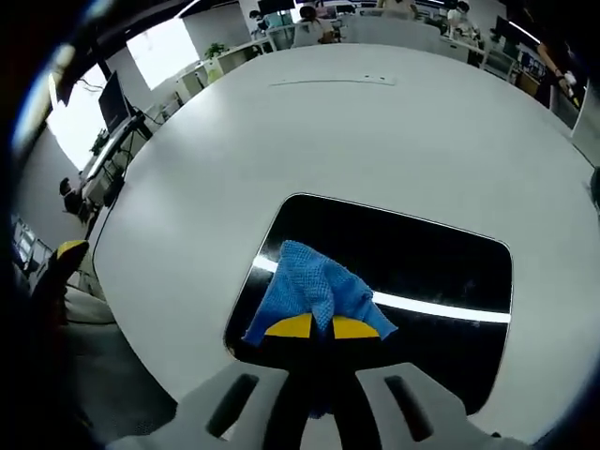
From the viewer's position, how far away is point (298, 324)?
0.09m

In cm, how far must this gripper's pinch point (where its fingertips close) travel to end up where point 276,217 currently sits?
9.5

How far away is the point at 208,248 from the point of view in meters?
0.19

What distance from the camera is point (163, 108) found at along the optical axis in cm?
297.1

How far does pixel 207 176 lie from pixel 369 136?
0.23m

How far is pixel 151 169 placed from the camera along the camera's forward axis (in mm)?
332

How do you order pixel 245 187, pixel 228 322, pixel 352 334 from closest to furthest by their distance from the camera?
pixel 352 334 → pixel 228 322 → pixel 245 187

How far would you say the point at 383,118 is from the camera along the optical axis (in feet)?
0.78

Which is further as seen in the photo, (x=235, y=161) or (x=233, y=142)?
(x=233, y=142)

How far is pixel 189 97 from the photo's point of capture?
3.12 metres

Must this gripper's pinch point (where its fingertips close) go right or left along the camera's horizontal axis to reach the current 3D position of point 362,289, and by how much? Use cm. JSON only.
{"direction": "right", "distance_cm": 2.1}

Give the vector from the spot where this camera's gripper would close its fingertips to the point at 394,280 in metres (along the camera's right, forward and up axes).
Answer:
(0.050, 0.005, 0.017)

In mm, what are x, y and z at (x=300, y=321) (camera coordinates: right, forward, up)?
(-6, 97, -49)

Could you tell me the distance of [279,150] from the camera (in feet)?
0.78

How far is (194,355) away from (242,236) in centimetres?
13.1

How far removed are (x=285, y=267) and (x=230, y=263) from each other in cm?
7.6

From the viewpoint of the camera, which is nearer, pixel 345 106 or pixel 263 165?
pixel 263 165

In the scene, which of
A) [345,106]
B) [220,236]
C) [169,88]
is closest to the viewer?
[220,236]

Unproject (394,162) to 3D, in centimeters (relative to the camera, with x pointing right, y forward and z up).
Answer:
(9.1, 19.3, 7.1)

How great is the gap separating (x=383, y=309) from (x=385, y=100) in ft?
1.04

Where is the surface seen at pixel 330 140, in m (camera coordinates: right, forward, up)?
(0.025, 0.230, 0.111)

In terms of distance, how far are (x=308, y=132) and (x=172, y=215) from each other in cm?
22.3

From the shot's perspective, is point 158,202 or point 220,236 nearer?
point 220,236

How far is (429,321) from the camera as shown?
0.11m

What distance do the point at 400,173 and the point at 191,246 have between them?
240 mm

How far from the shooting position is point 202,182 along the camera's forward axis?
0.24 m

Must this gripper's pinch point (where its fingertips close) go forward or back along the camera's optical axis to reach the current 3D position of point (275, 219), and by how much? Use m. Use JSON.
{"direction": "forward", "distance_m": 0.053}
